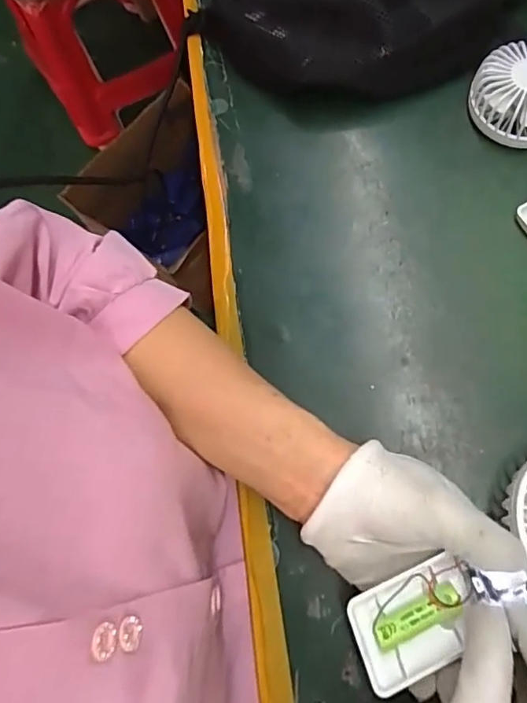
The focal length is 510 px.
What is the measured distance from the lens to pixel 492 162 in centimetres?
38.4

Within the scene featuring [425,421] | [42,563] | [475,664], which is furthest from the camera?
[425,421]

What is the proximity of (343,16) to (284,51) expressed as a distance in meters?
0.058

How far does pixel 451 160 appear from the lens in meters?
0.388

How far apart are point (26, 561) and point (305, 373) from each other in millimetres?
198

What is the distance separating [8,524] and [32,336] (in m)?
0.084

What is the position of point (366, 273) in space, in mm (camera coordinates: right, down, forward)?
(82, -64, 384)

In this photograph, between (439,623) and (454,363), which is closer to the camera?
(439,623)

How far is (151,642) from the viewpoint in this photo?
27.1 centimetres

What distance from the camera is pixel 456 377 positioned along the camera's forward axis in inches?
14.27

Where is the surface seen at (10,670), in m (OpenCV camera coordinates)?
(-0.083, 0.104, 0.229)

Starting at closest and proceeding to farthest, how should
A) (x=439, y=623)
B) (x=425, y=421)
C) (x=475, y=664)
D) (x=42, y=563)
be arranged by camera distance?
(x=42, y=563)
(x=475, y=664)
(x=439, y=623)
(x=425, y=421)

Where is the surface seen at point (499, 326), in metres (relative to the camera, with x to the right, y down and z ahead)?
(0.178, -0.021, 0.362)

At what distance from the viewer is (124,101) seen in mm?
1080

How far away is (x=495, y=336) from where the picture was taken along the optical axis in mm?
362

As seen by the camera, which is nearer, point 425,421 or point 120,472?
point 120,472

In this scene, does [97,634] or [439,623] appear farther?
[439,623]

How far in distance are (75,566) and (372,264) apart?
0.840ft

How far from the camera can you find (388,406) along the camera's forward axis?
0.368 m

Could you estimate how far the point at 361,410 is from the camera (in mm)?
372

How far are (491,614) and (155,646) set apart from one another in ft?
0.531

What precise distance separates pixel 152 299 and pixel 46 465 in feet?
0.436

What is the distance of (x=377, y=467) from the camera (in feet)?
0.961
